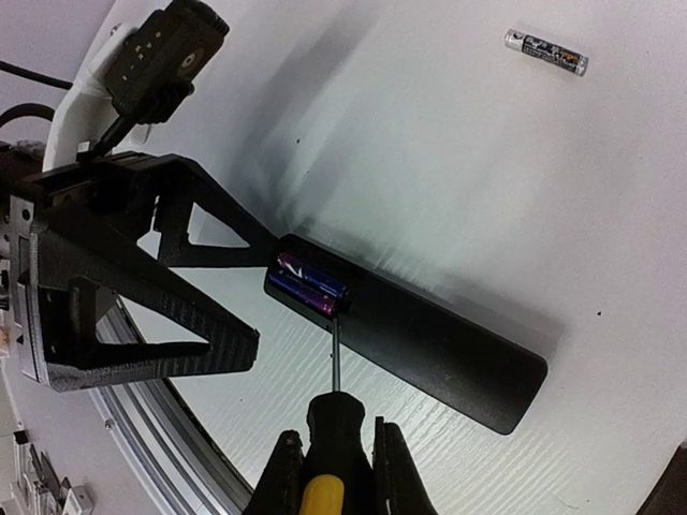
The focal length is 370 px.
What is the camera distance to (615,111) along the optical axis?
127mm

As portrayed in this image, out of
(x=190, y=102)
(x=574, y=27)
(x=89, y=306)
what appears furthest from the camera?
(x=190, y=102)

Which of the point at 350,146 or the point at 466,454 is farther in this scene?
the point at 350,146

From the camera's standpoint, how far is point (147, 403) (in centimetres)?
26.3

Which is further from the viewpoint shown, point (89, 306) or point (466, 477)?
point (466, 477)

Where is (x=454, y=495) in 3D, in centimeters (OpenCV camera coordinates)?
(6.1, 12.1, 15.5)

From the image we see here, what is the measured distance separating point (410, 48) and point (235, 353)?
6.89 inches

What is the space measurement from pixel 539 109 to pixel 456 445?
6.52 inches

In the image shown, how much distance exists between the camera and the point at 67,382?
0.329ft

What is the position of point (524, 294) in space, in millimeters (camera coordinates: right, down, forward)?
(83, 16, 148)

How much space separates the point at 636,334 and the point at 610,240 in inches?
1.69

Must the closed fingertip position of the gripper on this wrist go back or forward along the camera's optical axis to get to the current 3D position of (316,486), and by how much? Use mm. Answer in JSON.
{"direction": "back", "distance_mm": 24}

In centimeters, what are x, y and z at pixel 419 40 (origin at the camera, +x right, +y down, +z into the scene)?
(4.6, -12.0, 17.5)

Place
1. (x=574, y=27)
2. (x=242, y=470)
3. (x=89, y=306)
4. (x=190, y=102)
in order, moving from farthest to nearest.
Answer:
(x=190, y=102)
(x=242, y=470)
(x=574, y=27)
(x=89, y=306)

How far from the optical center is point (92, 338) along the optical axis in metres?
0.110

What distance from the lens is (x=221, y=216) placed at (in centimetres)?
19.8

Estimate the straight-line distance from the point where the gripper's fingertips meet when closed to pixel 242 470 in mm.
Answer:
174

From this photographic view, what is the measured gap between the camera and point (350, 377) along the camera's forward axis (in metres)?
0.187

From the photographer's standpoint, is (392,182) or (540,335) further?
(392,182)

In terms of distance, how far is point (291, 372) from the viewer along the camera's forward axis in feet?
0.673

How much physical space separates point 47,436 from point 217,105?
57.2 centimetres

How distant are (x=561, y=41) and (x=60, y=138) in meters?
0.233

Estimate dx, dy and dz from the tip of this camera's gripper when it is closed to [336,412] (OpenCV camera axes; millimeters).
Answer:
(1, -9, 4)

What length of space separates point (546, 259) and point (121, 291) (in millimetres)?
163

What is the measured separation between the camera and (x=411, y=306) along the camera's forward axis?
0.529 ft

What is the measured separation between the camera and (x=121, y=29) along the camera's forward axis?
0.106m

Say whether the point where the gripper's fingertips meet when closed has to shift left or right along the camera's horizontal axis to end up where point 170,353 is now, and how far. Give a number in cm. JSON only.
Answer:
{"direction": "left", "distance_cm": 5.5}
